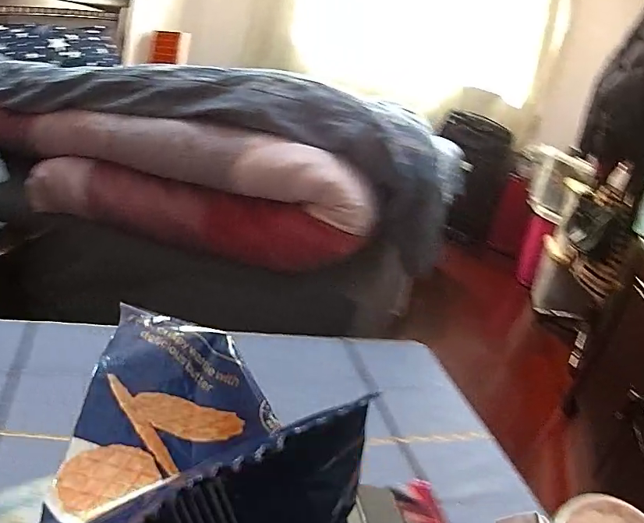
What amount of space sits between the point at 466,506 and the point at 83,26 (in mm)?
2805

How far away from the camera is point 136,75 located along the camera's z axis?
0.659 meters

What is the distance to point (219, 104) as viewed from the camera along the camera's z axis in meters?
0.614

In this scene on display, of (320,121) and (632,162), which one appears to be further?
(632,162)

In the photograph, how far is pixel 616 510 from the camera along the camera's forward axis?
47.0cm

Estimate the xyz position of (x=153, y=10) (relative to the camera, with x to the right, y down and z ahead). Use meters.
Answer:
(-1.083, -1.761, 2.814)

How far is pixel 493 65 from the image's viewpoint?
2.741m

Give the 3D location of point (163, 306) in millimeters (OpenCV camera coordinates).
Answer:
(-228, 62, 662)

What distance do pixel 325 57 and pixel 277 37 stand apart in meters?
0.366

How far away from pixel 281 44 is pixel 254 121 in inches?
111.16

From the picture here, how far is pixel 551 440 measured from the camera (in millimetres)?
1262

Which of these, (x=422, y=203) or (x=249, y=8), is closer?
(x=422, y=203)

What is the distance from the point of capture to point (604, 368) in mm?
1220

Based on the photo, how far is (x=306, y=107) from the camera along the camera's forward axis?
0.595m

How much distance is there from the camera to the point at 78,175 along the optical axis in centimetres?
65.9

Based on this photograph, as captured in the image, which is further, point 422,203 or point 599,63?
point 599,63

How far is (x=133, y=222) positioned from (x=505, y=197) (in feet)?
8.142

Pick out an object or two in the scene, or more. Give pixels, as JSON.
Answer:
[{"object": "blue waffle wrapper", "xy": [183, 460]}]
